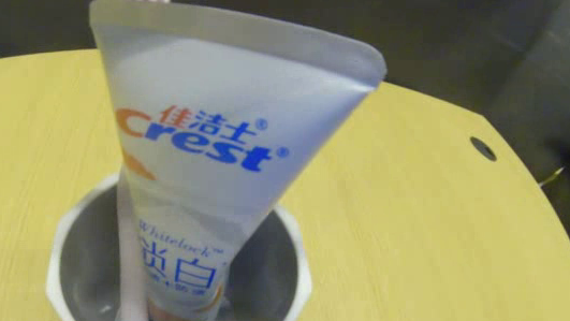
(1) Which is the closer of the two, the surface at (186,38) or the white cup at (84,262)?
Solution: surface at (186,38)
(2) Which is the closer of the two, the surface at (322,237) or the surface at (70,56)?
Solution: surface at (322,237)
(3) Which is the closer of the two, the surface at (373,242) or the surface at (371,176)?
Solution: surface at (373,242)
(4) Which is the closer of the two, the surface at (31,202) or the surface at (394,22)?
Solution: surface at (31,202)
